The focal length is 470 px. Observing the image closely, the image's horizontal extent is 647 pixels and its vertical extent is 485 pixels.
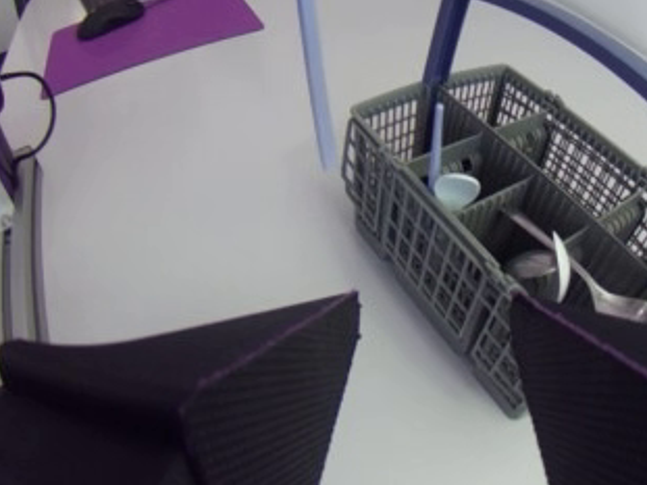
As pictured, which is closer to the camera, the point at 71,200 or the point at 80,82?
the point at 71,200

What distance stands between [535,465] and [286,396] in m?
0.26

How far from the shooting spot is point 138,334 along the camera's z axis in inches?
13.66

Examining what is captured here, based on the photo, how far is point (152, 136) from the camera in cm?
49.6

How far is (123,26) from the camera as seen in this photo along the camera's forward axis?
0.68 metres

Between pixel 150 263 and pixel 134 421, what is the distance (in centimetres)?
36.3

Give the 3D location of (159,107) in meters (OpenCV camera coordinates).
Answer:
(-0.203, -0.152, 0.529)

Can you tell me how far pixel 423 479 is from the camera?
10.62 inches

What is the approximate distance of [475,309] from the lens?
25.7 cm

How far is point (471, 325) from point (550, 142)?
0.17 meters

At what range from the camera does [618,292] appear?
23.8 centimetres

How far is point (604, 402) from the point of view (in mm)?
58

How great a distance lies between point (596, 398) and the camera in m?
0.06

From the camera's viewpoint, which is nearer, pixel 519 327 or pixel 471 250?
pixel 519 327

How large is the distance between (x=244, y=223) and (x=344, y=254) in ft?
0.30

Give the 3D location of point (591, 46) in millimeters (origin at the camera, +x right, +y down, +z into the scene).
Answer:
(126, -94, 186)

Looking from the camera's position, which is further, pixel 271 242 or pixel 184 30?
pixel 184 30

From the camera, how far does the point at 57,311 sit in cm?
35.9

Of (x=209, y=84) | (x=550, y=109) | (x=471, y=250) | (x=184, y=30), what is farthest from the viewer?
(x=184, y=30)

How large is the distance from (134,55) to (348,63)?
320 mm

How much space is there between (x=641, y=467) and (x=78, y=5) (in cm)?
103.5

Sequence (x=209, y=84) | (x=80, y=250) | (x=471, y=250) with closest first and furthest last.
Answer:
(x=471, y=250), (x=80, y=250), (x=209, y=84)

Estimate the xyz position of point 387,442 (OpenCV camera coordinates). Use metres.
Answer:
(0.036, 0.131, 0.288)
